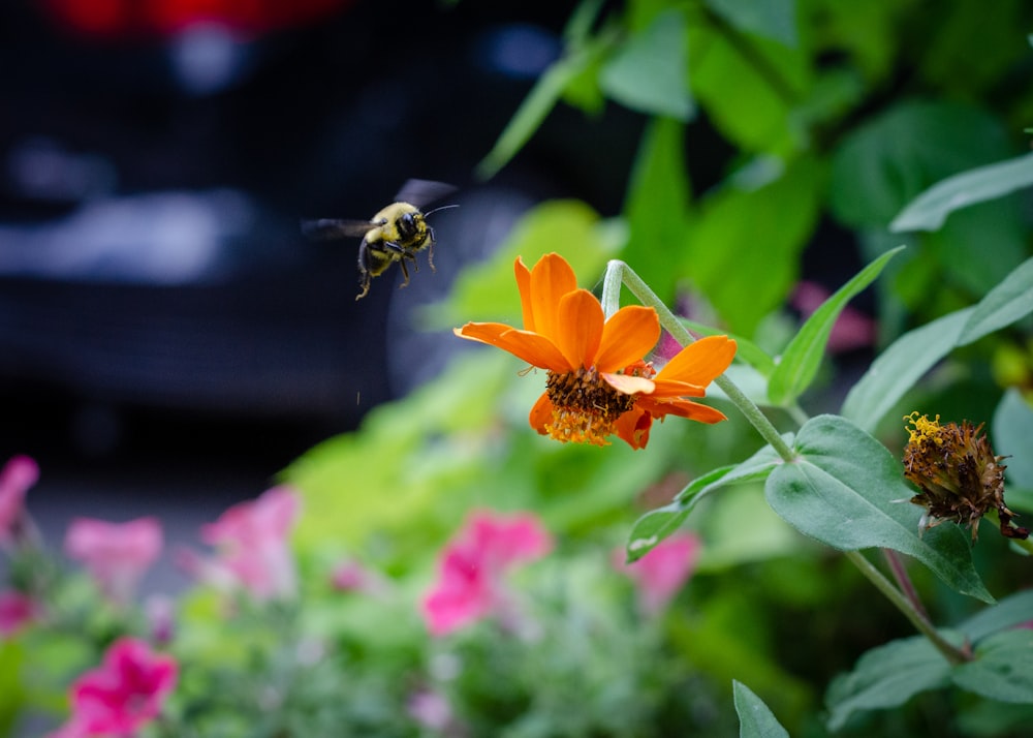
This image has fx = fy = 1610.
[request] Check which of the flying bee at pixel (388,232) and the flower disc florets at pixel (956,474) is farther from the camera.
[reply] flying bee
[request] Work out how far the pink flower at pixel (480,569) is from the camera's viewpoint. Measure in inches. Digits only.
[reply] 18.7
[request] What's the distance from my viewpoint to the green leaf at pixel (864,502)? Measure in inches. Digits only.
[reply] 10.4
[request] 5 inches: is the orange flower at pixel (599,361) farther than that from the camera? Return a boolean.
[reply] True
